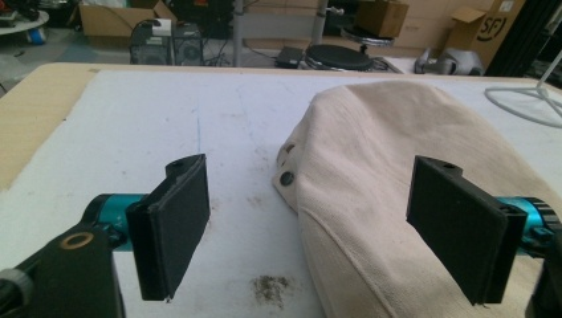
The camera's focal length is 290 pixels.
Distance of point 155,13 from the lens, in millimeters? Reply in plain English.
Measured from the camera, point 155,13 is 2166 millimeters away.
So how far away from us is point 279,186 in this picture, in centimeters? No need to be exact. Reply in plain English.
The depth of point 279,186 is 24 centimeters.
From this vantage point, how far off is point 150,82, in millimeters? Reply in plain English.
In camera coordinates, point 150,82 has a depth of 375 millimeters.
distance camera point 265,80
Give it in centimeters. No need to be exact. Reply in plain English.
The camera sees point 265,80 at a depth of 43 centimeters.
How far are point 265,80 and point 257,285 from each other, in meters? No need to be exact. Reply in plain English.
The 3D distance between point 265,80 and point 257,285 comes to 0.32 meters.
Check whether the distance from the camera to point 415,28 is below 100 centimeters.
no
